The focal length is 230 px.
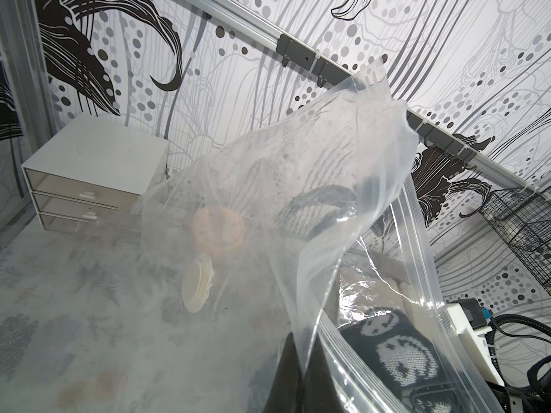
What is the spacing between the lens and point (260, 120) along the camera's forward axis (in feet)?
1.691

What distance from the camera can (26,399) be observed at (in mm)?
336

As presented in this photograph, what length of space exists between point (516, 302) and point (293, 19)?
91.8cm

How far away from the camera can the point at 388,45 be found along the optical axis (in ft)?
1.369

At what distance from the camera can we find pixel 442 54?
425 mm

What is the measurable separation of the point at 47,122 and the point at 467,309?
76.1cm

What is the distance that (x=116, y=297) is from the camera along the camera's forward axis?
1.451 feet

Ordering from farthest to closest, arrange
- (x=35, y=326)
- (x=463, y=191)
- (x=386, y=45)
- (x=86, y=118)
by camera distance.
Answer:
(x=463, y=191) > (x=86, y=118) > (x=386, y=45) > (x=35, y=326)

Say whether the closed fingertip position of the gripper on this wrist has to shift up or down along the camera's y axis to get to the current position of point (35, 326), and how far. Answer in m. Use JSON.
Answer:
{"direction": "down", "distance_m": 0.115}

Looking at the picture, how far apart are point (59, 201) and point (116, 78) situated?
22.4 cm

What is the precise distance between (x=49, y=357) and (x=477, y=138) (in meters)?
0.925

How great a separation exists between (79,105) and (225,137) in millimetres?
272

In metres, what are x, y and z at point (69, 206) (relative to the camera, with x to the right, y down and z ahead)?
(-0.344, 0.000, 0.432)

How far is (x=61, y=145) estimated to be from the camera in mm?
426

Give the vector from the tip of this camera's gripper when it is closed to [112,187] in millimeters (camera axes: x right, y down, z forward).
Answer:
(-273, -79, 316)

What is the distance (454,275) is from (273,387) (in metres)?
1.007

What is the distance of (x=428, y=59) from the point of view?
430 millimetres

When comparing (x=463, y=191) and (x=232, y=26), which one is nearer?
(x=232, y=26)

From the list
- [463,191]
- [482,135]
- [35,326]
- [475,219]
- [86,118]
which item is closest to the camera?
[35,326]

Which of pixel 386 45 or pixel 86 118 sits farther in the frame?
pixel 86 118

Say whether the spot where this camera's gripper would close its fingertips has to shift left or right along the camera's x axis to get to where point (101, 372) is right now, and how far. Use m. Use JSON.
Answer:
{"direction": "left", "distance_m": 0.267}

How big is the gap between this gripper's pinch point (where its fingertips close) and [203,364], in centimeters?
41.1

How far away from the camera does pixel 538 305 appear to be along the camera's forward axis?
0.575 m

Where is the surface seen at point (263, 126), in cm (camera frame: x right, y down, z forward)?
(-2.4, -16.6, 52.4)

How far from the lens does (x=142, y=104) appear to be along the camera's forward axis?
1.616 ft

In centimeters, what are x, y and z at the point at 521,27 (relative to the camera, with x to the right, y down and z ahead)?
(46.7, -31.9, 39.5)
